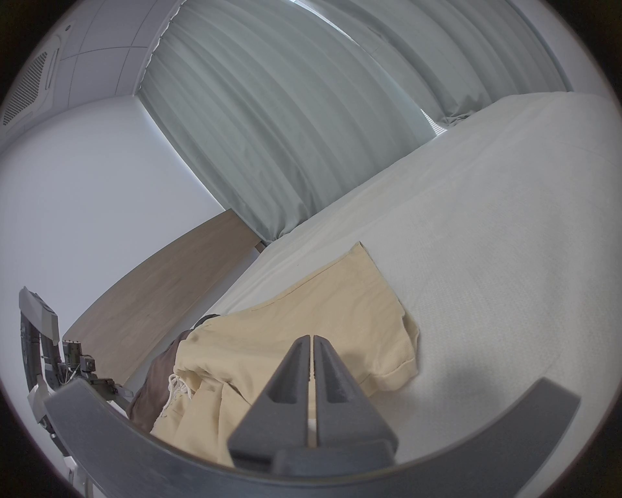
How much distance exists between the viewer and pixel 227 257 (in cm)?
113.2

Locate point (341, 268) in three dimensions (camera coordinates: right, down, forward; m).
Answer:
(0.047, 0.028, 0.249)

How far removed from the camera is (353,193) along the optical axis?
829 millimetres

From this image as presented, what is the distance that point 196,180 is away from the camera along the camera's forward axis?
1253 millimetres

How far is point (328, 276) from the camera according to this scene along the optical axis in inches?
9.85

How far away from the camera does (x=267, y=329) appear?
21.9cm

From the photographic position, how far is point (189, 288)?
2.815ft

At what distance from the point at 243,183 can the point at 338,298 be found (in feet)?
4.211

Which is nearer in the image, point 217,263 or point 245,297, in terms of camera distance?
point 245,297

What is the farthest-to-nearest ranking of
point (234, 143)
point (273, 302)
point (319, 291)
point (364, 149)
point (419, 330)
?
point (234, 143) → point (364, 149) → point (273, 302) → point (319, 291) → point (419, 330)

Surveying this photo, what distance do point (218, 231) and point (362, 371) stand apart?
1.316 metres

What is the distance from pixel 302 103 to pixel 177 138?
116.9 cm

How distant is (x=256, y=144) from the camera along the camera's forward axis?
38.78 inches

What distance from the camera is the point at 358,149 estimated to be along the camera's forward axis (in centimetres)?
85.2

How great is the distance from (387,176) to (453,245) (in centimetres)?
60.2

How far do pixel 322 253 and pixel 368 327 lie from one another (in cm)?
27.7

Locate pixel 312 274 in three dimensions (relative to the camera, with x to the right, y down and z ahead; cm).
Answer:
(0.5, 4.6, 31.7)

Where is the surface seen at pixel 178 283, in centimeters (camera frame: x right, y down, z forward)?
(-77.4, 19.7, 82.9)

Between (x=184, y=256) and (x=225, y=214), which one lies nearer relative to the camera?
(x=184, y=256)

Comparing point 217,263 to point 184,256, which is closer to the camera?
point 184,256

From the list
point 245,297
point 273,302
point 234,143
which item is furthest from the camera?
point 234,143

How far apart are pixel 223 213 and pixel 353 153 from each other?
1071 millimetres

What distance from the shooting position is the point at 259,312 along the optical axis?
29.5 cm
